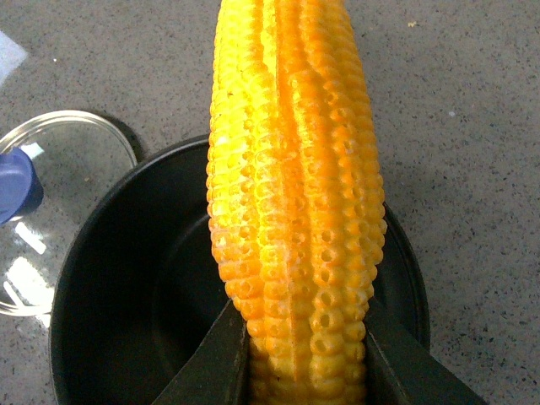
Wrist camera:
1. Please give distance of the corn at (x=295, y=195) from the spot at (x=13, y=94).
approximately 348 mm
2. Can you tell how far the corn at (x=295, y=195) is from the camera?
approximately 73 mm
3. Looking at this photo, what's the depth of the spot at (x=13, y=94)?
approximately 305 mm
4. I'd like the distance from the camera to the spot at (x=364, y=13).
approximately 268 mm
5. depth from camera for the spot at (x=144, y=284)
approximately 210 mm
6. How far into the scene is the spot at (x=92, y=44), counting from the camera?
approximately 306 mm
